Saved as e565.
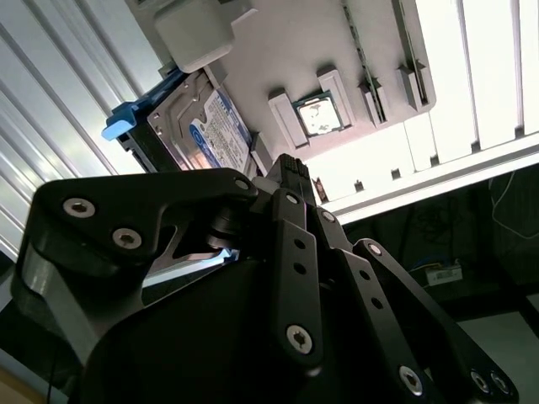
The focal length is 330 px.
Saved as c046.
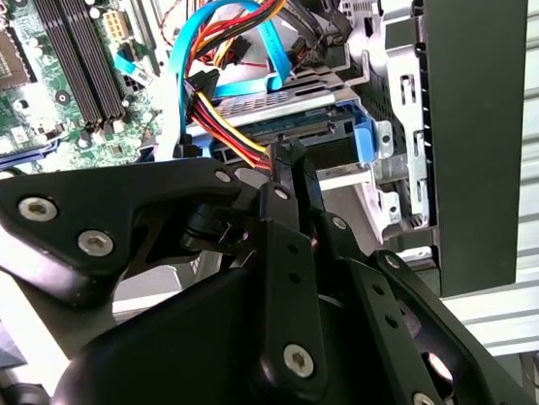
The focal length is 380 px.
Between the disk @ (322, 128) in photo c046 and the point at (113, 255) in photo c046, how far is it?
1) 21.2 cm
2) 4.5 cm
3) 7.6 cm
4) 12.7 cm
4)

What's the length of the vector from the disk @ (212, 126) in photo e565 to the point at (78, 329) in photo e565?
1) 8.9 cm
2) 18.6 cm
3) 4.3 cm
2)

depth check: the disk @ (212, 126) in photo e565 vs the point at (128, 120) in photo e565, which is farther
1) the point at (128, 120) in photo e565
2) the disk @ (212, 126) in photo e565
2)

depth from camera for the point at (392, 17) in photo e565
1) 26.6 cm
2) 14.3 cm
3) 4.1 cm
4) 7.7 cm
1)

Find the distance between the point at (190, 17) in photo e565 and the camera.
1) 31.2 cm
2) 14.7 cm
2)

